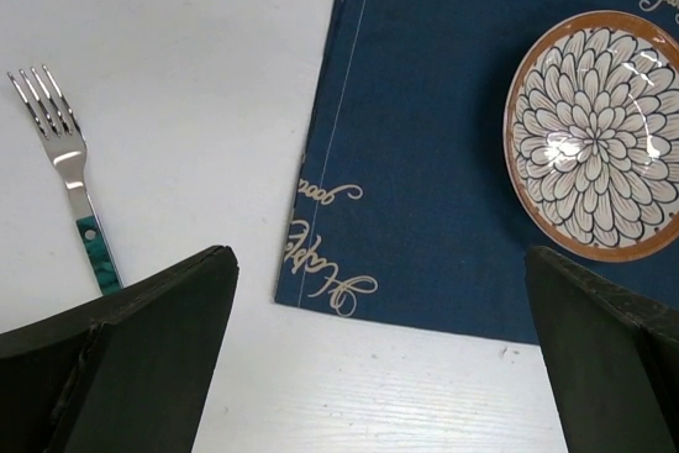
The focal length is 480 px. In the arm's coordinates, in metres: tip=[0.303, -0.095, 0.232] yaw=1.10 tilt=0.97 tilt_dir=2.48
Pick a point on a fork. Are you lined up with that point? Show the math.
Fork: at (58, 128)
Going straight down, the gripper lands at: (314, 241)
Error right in the picture ≈ -0.168 m
Error up in the picture ≈ 0.076 m
Picture right, in the arm's axes = (cos(yaw), sin(yaw)) = (cos(1.10), sin(1.10)) = (0.454, 0.891)
Picture up, in the arm's axes = (-sin(yaw), cos(yaw)) = (-0.891, 0.454)
Move = error right × picture right + error up × picture up = -0.168 × (0.454, 0.891) + 0.076 × (-0.891, 0.454) = (-0.144, -0.115) m
New position = tip + move = (0.303, -0.095) + (-0.144, -0.115) = (0.159, -0.210) m
Length of the move = √((-0.144)² + (-0.115)²) = 0.184 m
Lined up (within 0.02 m)? 0.184 ≥ 0.02, so no
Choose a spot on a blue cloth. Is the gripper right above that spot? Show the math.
Blue cloth: at (412, 232)
Going straight down, the gripper lands at: (314, 241)
Error right in the picture ≈ 0.078 m
Error up in the picture ≈ 0.006 m
Picture right, in the arm's axes = (cos(yaw), sin(yaw)) = (cos(1.10), sin(1.10)) = (0.454, 0.891)
Picture up, in the arm's axes = (-sin(yaw), cos(yaw)) = (-0.891, 0.454)
Move = error right × picture right + error up × picture up = 0.078 × (0.454, 0.891) + 0.006 × (-0.891, 0.454) = (0.030, 0.072) m
New position = tip + move = (0.303, -0.095) + (0.030, 0.072) = (0.333, -0.023) m
Length of the move = √(0.030² + 0.072²) = 0.078 m
Lined up (within 0.02 m)? 0.078 ≥ 0.02, so no
